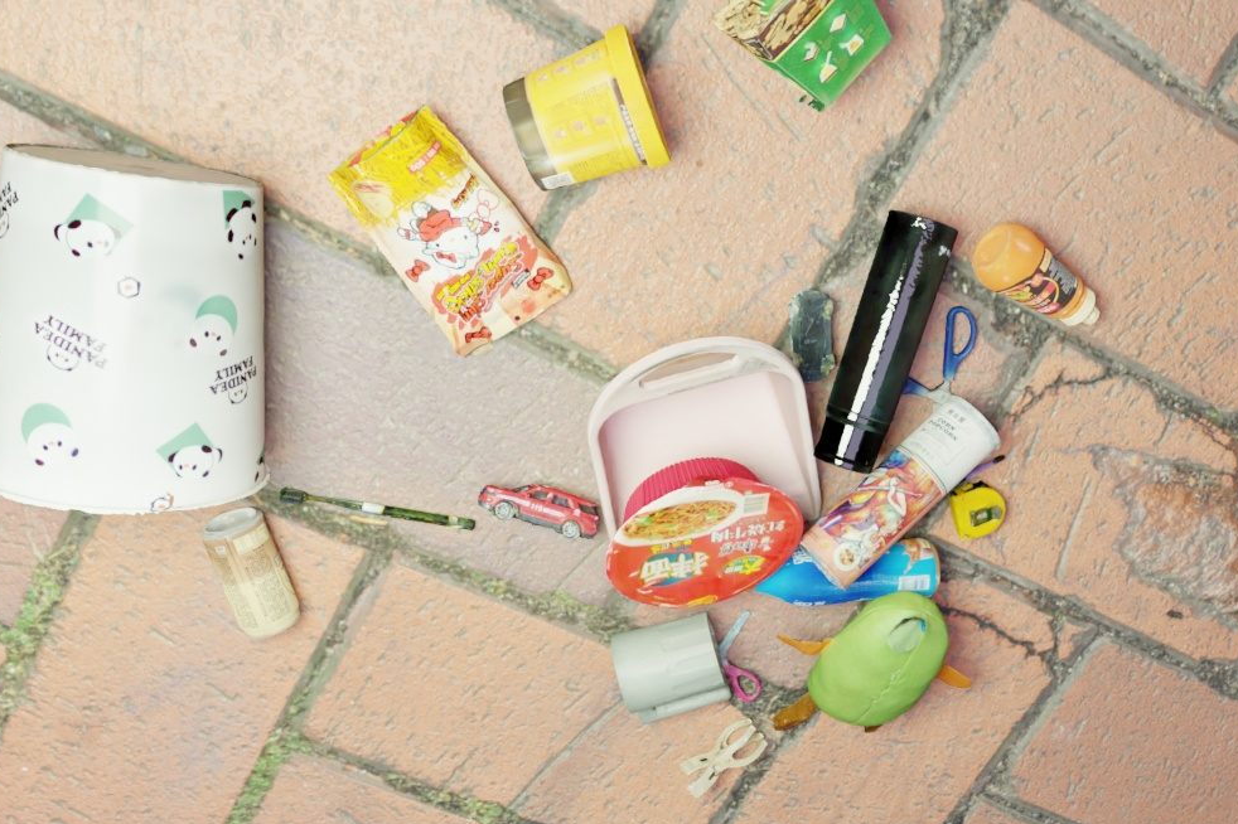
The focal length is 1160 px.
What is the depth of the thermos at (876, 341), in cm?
110.5
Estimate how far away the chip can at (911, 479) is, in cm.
114.4
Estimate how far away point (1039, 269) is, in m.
1.094
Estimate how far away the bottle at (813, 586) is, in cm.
120.5
